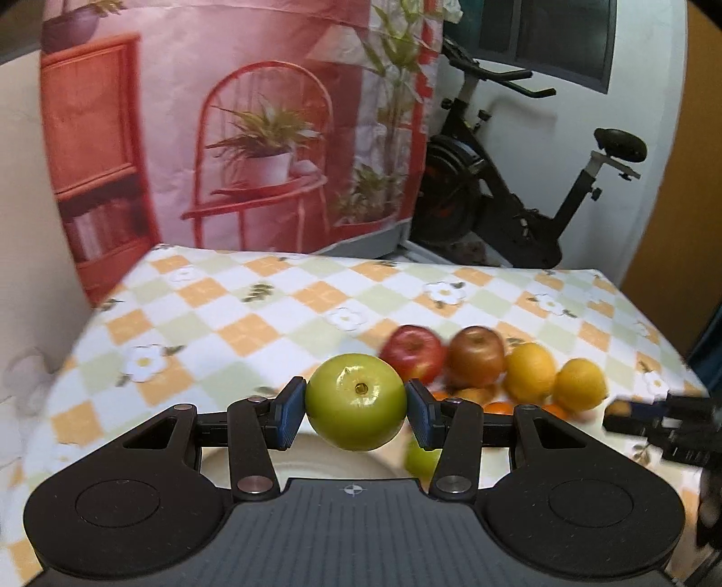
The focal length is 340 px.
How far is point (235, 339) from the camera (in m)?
0.355
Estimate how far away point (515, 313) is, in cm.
44.1
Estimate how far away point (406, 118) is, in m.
1.074
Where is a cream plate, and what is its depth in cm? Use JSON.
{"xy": [293, 465], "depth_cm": 23.8}
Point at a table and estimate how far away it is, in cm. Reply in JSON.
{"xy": [253, 325], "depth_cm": 37.6}
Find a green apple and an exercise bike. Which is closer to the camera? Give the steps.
Green apple: at (357, 398), depth ≈ 13.0 cm
Exercise bike: at (518, 203), depth ≈ 100.3 cm
Compare the depths: 13.0 < 100.3
Closer to the camera: green apple
